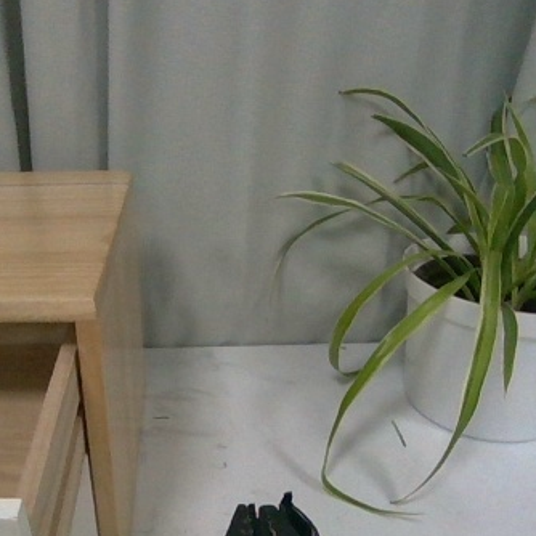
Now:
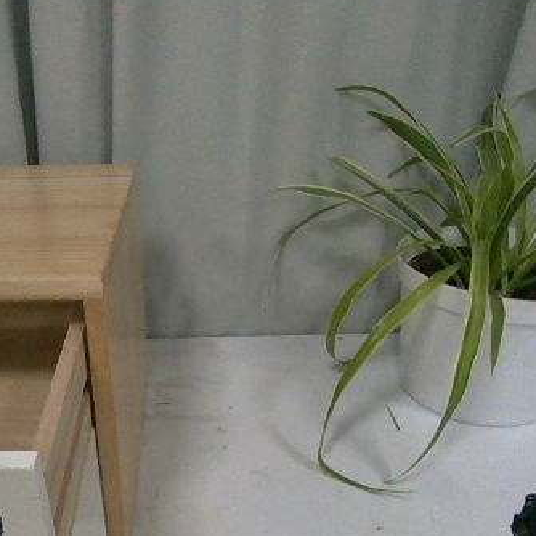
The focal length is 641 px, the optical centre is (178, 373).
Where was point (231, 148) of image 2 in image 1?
[232, 153]
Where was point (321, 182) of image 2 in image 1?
[325, 188]
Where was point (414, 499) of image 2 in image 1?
[423, 521]
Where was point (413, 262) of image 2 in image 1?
[420, 272]
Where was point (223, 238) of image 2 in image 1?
[224, 246]
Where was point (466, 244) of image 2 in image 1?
[474, 253]
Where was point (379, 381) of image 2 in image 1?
[385, 394]
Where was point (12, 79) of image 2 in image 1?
[4, 82]
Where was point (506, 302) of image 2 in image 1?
[518, 316]
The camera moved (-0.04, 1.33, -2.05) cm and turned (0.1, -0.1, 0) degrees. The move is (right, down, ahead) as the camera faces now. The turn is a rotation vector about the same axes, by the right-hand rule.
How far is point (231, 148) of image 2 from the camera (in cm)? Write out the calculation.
In image 1: (232, 153)
Lens distortion: small
Without the rotation = (232, 153) rotated by (-0.1, 0.1, 0) degrees = (233, 154)
Disparity in y = 154 - 148 = 6 px, too small to triangulate
Depth by eye ~ 61.1 cm
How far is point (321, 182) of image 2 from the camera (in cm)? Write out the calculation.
In image 1: (325, 188)
Lens distortion: small
Without the rotation = (325, 188) rotated by (-0.1, 0.1, 0) degrees = (326, 189)
Disparity in y = 189 - 182 = 7 px, too small to triangulate
Depth by eye ~ 62.7 cm
